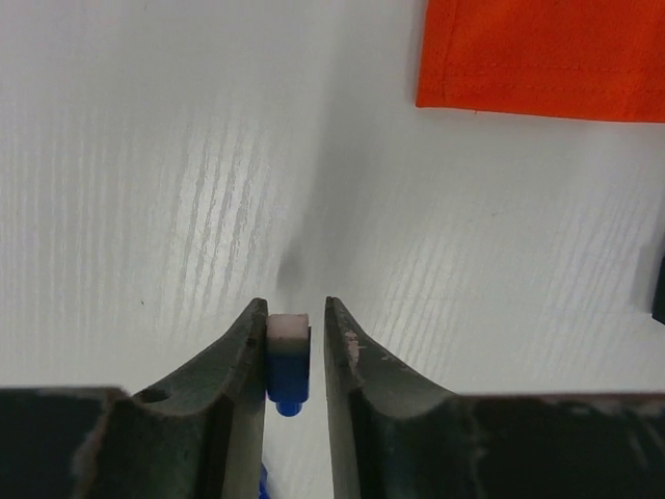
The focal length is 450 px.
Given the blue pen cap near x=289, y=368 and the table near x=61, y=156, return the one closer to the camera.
the blue pen cap
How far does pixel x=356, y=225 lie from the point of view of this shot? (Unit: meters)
about 0.161 m
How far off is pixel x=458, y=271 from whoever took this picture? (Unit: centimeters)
about 16.5 cm
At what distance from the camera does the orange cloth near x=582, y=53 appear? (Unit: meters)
about 0.141 m
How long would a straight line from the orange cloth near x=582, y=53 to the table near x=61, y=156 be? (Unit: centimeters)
about 17.5 cm
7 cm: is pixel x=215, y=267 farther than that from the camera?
yes
